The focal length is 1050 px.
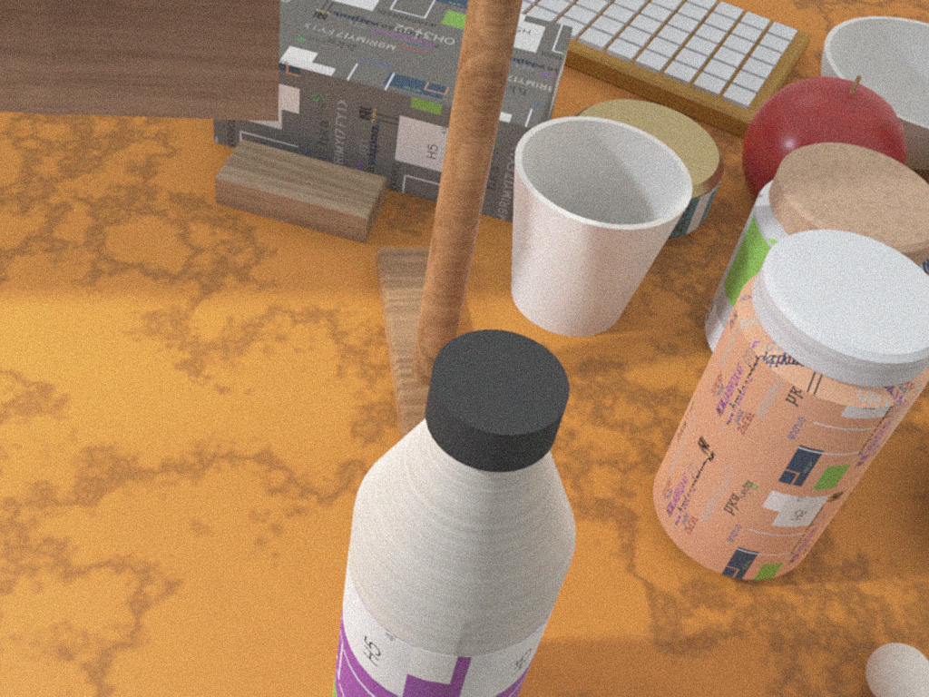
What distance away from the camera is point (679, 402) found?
1.543 ft

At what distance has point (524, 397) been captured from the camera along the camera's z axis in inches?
8.76

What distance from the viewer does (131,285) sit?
1.548 feet

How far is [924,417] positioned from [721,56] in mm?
276

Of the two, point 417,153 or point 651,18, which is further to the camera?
point 651,18

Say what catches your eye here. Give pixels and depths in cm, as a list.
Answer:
- jar [795, 401]: 33.4 cm
- block [301, 191]: 50.6 cm

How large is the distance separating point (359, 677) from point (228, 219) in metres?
0.284

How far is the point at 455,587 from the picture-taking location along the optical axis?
241mm

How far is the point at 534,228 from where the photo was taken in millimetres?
447

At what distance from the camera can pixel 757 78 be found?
640mm

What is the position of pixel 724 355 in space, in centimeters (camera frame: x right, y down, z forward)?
(8.9, 0.2, 35.8)

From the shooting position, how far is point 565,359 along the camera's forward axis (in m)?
0.479

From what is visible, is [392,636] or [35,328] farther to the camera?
[35,328]

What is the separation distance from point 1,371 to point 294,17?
9.06 inches

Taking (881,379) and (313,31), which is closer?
(881,379)

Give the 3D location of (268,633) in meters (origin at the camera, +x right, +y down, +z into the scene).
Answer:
(-0.069, 0.100, 0.368)

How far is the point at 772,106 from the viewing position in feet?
1.769

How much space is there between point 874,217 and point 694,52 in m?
0.269
